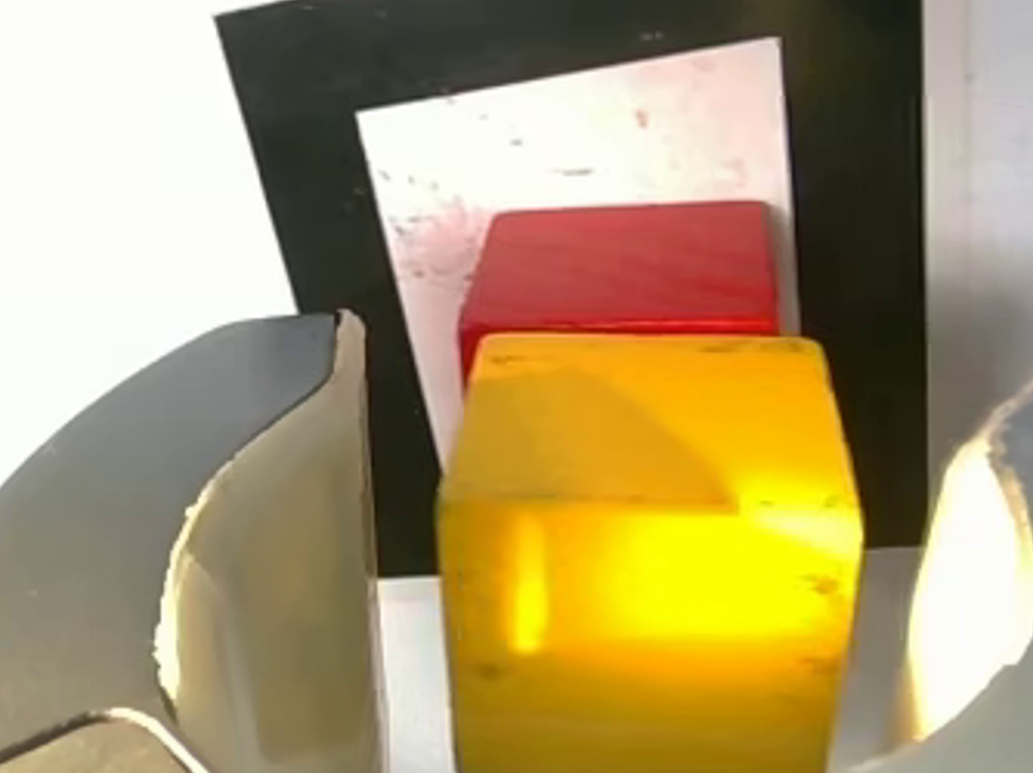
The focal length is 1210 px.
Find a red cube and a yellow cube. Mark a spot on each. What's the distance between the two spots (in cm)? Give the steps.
Red cube: pixel (610, 270), depth ≈ 16.1 cm
Yellow cube: pixel (651, 511), depth ≈ 11.5 cm
Difference across the image ≈ 3.0 cm
Depth difference = 16.1 - 11.5 = 4.6 cm
Distance = sqrt(difference across the image^2 + depth difference^2) = sqrt(3.0^2 + 4.6^2) = 5.5 cm
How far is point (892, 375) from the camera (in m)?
0.187
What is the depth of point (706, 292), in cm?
15.1
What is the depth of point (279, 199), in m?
0.194
